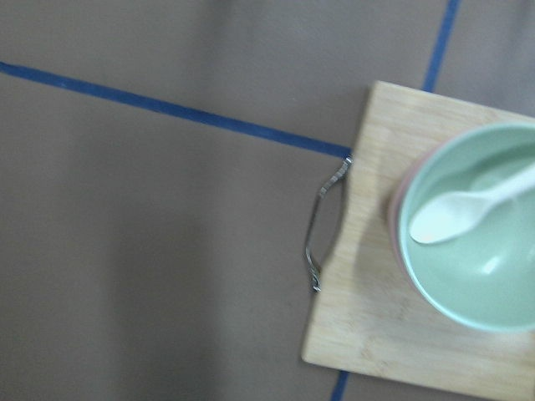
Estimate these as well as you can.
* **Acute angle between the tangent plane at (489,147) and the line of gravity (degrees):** 29
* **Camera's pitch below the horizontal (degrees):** 86
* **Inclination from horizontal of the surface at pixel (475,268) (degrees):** 39
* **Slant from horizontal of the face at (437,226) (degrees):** 15
